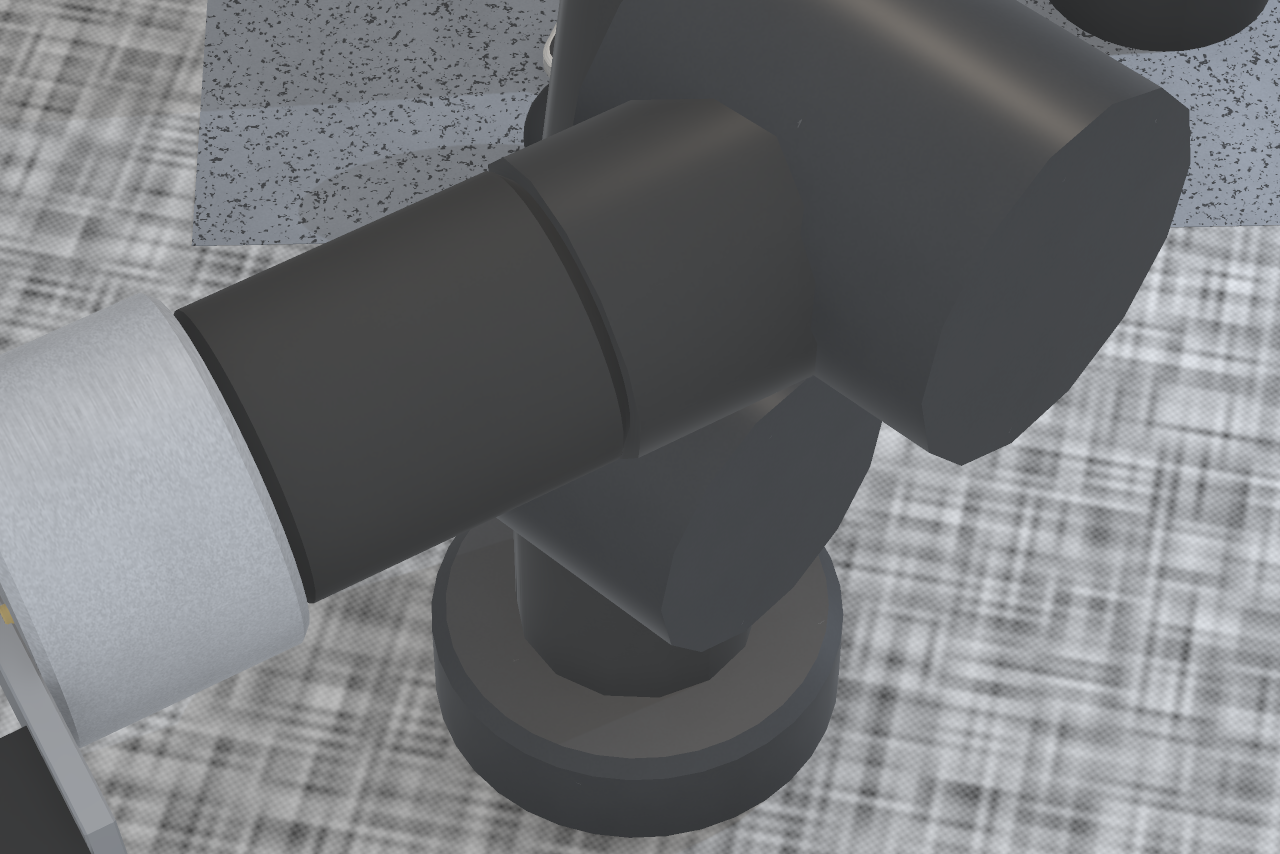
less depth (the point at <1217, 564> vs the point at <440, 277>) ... the point at <440, 277>
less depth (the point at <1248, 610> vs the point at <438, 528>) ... the point at <438, 528>
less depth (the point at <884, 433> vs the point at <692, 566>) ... the point at <692, 566>
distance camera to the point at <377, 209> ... 1.13 m
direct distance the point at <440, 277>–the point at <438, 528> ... 0.05 m
